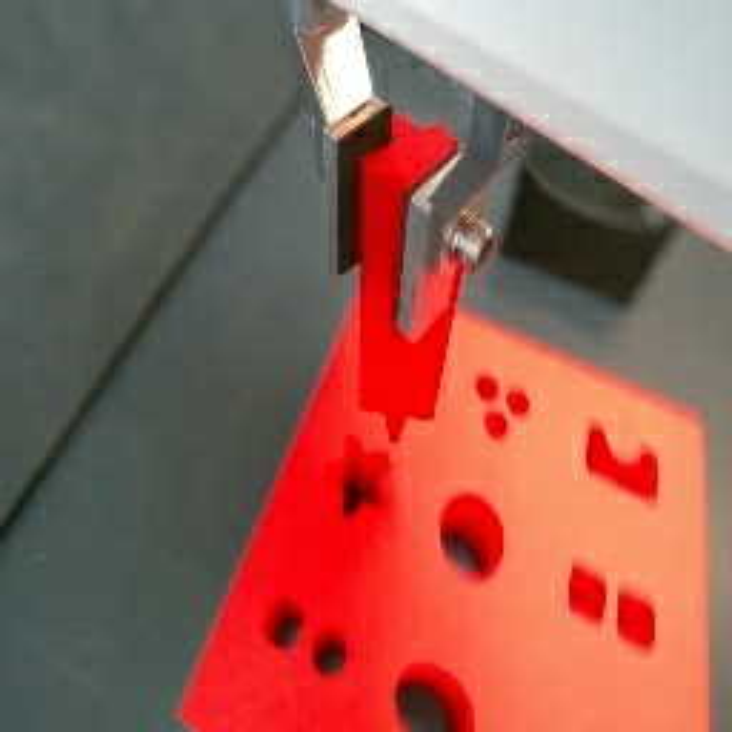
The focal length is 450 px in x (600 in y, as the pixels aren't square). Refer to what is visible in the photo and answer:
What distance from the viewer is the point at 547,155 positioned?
0.429 meters

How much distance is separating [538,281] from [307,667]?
1.001ft

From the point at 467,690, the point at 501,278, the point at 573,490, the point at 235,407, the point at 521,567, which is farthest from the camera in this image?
the point at 501,278

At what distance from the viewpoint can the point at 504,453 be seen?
0.265 meters

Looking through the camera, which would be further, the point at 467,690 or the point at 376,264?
the point at 467,690

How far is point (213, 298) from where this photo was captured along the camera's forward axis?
374 millimetres

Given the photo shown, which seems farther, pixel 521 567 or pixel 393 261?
pixel 521 567

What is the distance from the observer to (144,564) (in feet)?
0.916

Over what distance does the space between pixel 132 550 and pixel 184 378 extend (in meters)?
0.099

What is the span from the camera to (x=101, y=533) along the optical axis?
286 millimetres

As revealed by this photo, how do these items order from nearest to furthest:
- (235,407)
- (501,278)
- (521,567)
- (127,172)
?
(521,567) → (235,407) → (127,172) → (501,278)

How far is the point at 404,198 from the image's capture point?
5.10 inches

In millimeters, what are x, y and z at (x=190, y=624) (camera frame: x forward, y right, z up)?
(265, -100, -114)

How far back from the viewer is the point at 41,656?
25.5 cm

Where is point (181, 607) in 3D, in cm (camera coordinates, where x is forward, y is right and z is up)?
(26.9, -10.6, -10.8)

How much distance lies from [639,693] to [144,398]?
0.331 m

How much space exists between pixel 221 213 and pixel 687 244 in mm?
441

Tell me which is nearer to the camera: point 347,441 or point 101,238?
point 347,441

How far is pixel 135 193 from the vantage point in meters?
0.357

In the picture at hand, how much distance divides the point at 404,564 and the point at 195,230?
0.290 meters

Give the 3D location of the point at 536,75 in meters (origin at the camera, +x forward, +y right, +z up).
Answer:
(0.068, 0.027, 0.034)

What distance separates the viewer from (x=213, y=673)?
21.0cm

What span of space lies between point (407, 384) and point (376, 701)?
0.116 m
